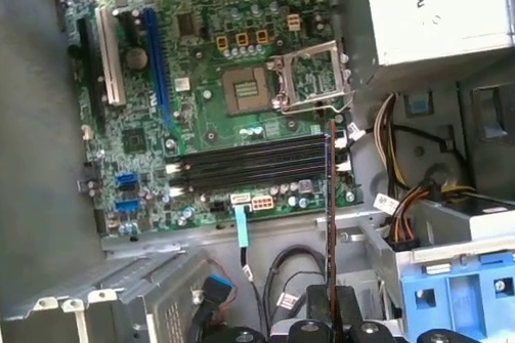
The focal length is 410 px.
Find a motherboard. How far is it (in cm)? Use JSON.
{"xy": [212, 79], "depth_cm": 37.2}
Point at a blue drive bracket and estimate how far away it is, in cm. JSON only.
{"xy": [489, 297], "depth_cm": 21.8}
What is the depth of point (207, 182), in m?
0.369
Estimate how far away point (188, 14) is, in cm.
36.8
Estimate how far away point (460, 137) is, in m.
0.378
